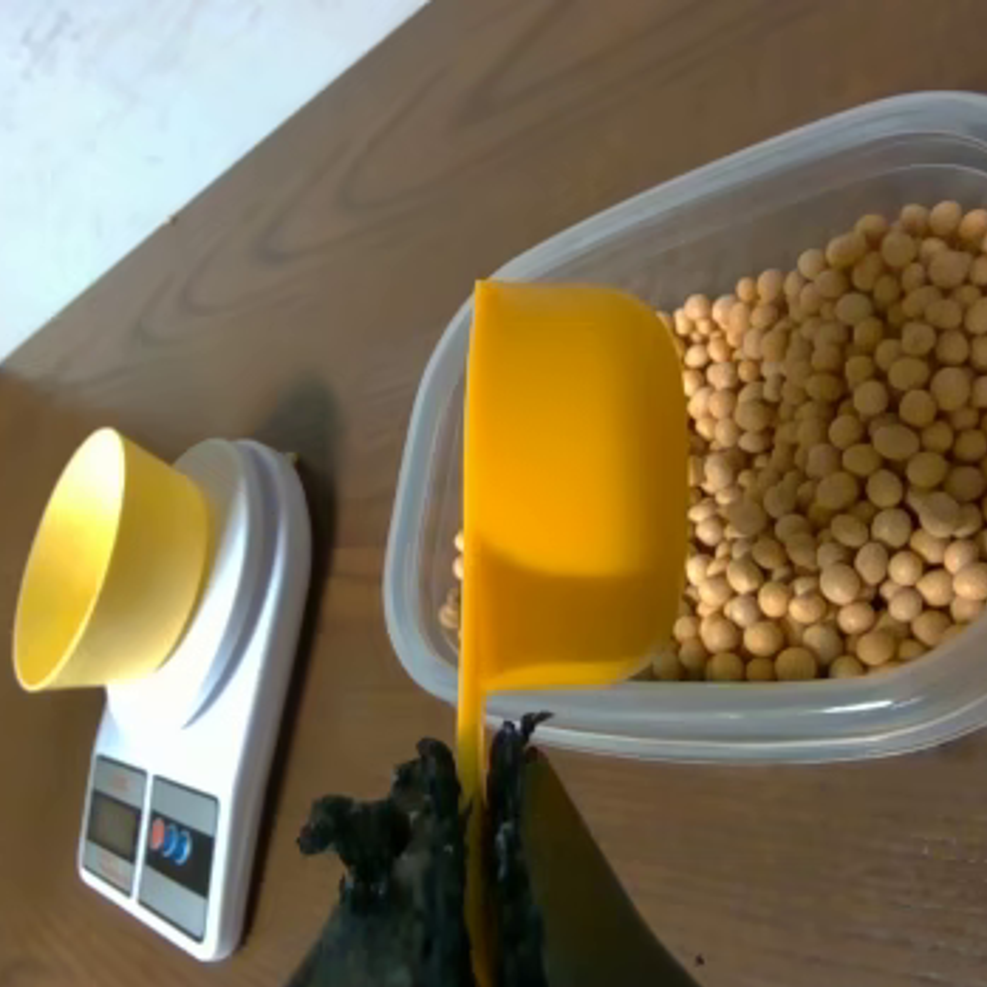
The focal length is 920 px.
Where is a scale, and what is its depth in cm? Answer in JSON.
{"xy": [185, 745], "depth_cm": 39.7}
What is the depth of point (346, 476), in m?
0.41
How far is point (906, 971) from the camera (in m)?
0.18
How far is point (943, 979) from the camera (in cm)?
17.9
